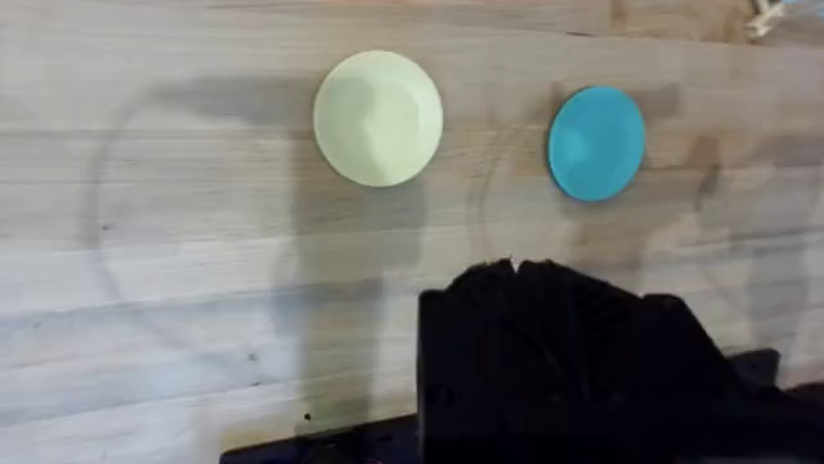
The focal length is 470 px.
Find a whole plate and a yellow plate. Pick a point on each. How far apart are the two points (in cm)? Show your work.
Whole plate: pixel (596, 133), depth ≈ 48.0 cm
Yellow plate: pixel (379, 110), depth ≈ 41.2 cm
Gap across the image ≈ 21.8 cm
Depth gap = 48.0 - 41.2 = 6.8 cm
Distance = √(gap across the image² + depth gap²) = √(21.8² + 6.8²) = 22.8 cm
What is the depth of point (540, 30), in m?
0.445
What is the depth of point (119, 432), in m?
0.404
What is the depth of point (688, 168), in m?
0.528
